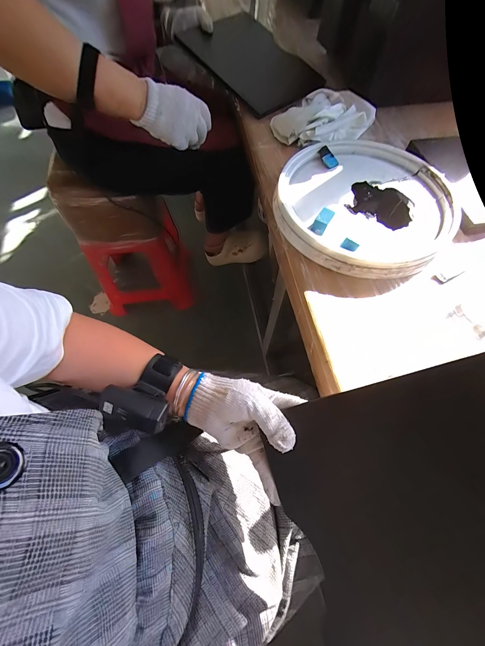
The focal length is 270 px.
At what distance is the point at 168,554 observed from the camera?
26.5 cm

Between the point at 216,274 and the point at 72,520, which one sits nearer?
the point at 72,520

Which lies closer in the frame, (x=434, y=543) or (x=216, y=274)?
(x=434, y=543)

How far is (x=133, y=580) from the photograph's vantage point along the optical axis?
21.3cm

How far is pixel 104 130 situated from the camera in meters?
0.551

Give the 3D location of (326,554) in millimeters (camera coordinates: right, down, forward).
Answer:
(153, 423, 493)

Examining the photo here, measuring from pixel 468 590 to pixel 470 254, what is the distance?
50.2 centimetres

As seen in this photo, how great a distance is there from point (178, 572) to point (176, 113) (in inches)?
24.42

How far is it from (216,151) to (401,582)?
0.949m

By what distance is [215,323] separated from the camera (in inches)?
57.15

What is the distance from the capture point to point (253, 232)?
0.970 meters

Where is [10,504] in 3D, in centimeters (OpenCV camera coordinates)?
(-11.6, 9.1, 13.5)

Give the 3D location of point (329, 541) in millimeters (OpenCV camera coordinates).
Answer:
(163, 409, 505)

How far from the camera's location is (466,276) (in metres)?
0.419

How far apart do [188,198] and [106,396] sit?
0.724 meters

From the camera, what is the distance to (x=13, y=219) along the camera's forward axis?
149.7 centimetres

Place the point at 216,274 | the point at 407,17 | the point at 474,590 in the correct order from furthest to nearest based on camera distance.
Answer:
the point at 216,274
the point at 407,17
the point at 474,590

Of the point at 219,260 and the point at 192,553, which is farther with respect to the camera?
the point at 219,260

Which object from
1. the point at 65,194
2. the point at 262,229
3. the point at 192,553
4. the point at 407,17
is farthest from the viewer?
the point at 262,229

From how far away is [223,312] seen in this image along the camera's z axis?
1.417 meters

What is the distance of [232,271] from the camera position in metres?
1.251

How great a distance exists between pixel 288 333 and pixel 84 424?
2.344 ft

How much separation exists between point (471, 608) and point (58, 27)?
97.0 centimetres
